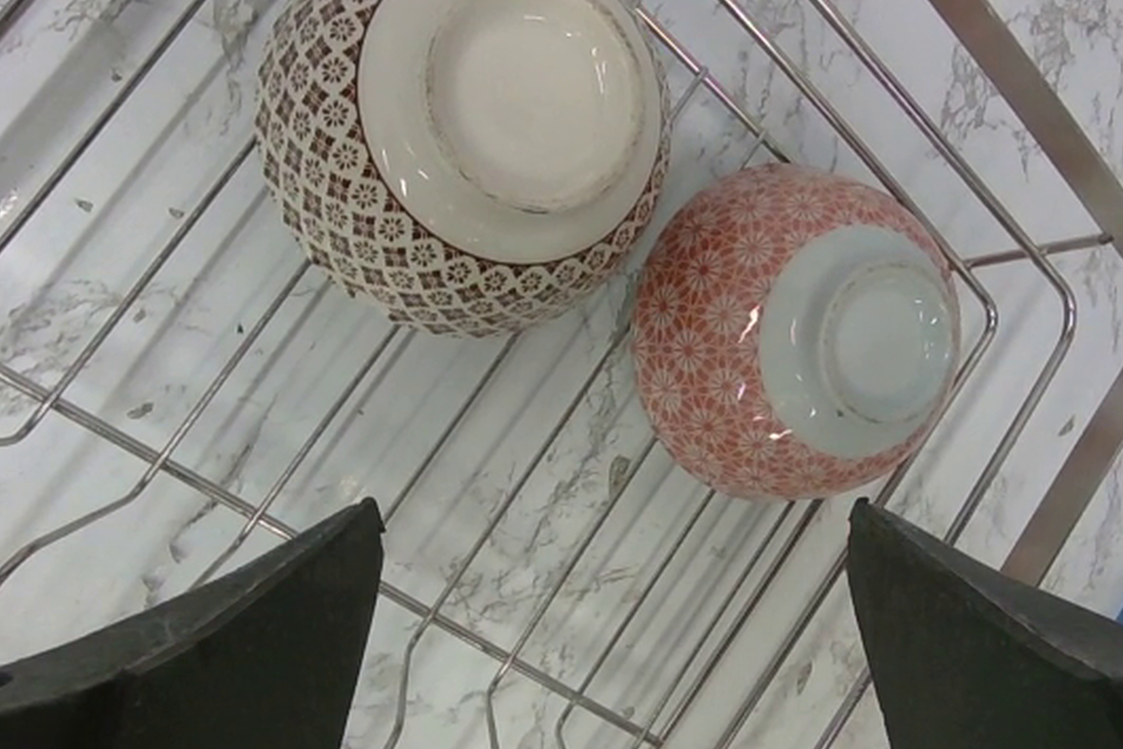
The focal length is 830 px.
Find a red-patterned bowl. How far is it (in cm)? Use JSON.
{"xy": [798, 324], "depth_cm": 23.6}
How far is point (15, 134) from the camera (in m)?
0.223
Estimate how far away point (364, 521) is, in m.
0.141
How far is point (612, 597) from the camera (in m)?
0.311
